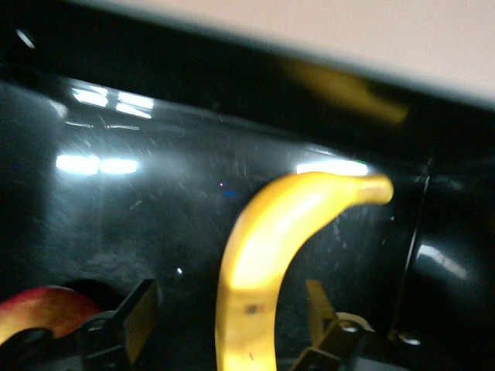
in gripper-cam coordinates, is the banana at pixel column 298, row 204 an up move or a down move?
up
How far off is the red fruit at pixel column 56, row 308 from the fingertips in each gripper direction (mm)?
left by 94 millimetres, down by 2 millimetres, back by 5 millimetres
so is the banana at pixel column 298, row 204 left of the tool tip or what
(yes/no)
no
